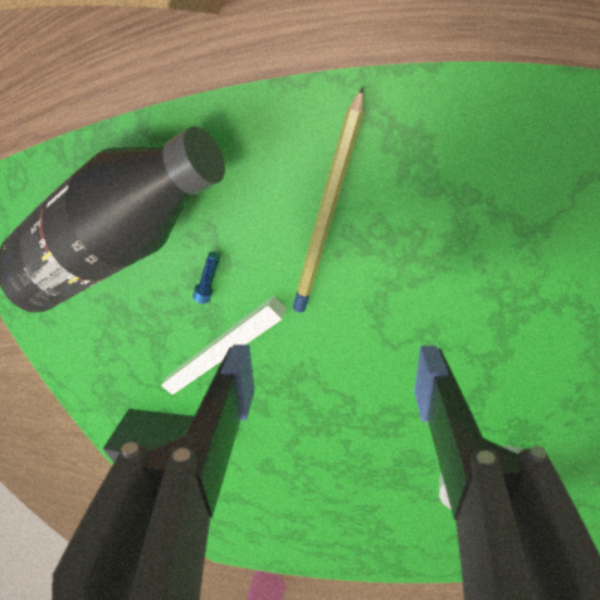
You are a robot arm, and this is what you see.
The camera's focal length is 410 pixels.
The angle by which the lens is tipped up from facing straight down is 37°.
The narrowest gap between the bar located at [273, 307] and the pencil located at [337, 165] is 0.7 centimetres.
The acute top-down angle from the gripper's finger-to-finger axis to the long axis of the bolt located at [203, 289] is 66°.
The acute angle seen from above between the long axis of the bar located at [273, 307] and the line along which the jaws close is 42°.
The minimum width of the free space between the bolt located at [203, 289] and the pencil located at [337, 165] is 5.0 centimetres.
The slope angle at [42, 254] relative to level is 7°.
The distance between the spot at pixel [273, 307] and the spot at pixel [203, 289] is 4.6 centimetres.
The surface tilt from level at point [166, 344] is 0°.
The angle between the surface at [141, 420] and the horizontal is 90°.
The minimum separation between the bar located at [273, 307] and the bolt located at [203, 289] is 2.4 centimetres.
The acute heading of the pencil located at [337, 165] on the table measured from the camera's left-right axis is 77°.
